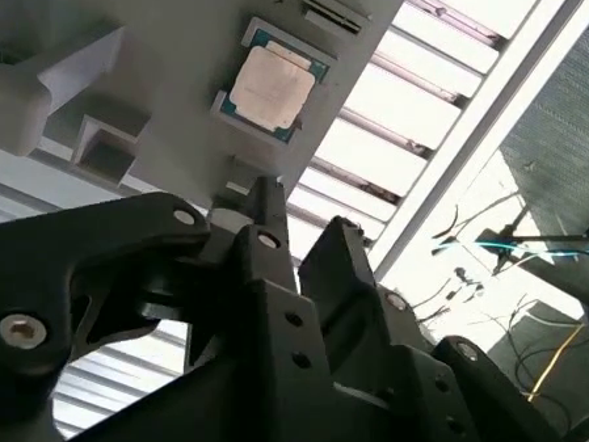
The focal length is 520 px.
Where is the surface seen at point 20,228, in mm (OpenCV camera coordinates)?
(-46, 1, 84)

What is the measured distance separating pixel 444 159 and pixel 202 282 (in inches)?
11.34

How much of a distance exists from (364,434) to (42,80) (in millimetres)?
198

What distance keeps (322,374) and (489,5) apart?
0.30m

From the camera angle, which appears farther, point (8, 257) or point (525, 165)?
point (525, 165)

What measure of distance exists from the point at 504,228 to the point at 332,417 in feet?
4.54

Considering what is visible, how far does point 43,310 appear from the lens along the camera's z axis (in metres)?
0.07

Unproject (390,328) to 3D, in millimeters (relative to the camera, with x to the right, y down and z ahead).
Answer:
(21, 23, 113)

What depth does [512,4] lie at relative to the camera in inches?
12.59

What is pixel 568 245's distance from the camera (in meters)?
1.25

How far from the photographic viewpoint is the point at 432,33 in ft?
1.07

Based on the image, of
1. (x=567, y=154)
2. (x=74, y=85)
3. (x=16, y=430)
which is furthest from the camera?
(x=567, y=154)

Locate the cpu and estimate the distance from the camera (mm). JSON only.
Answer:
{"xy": [272, 84], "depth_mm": 318}

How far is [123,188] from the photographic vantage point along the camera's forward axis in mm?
374

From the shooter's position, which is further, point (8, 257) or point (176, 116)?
point (176, 116)

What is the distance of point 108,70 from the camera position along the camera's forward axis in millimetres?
324

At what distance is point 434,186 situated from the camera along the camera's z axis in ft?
1.25

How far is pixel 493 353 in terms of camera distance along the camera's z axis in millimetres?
1563
